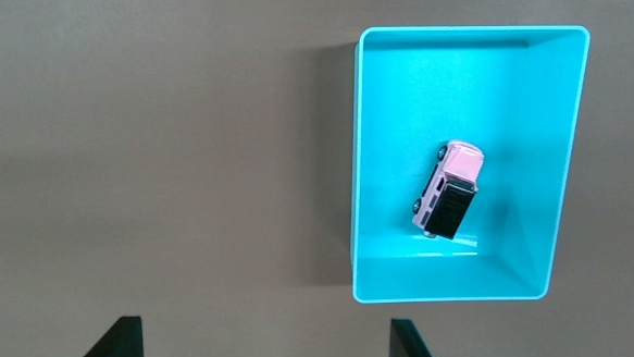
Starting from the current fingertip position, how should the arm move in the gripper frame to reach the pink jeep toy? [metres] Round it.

Right: 0.19 meters, up: 0.00 meters, forward: 0.33 meters.

